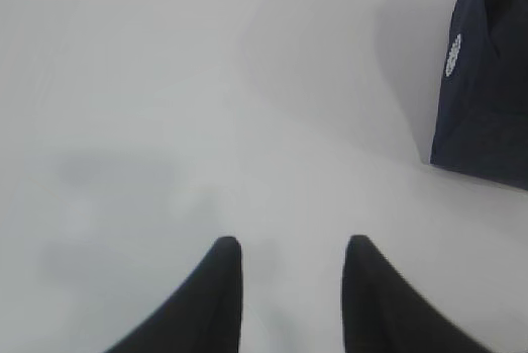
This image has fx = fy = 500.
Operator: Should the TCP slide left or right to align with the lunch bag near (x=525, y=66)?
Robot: right
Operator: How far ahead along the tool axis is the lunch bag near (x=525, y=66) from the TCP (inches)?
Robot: about 8.1in
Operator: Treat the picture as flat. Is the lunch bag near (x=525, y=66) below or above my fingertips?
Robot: above
